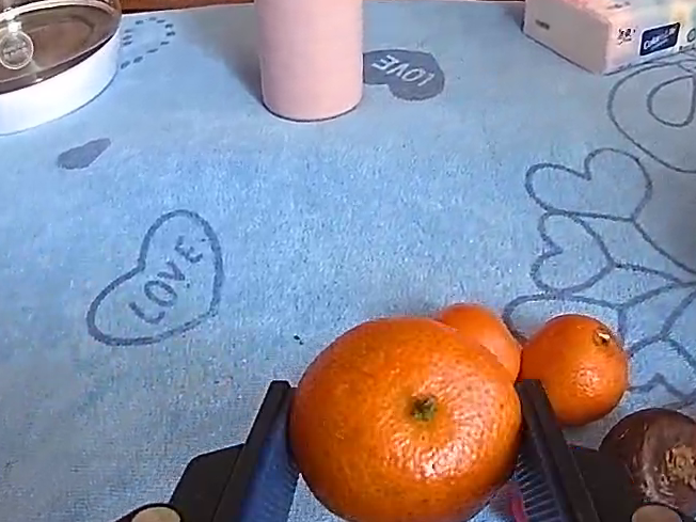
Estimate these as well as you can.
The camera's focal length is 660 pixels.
[request] Ignore everything else; how wide is the orange at column 402, row 423 (centimetres)?
[reply] approximately 3.7 centimetres
[request] What's the spatial distance between the orange at column 402, row 423 and the tissue pack at column 611, row 28 (centimetres)?
[reply] approximately 40.5 centimetres
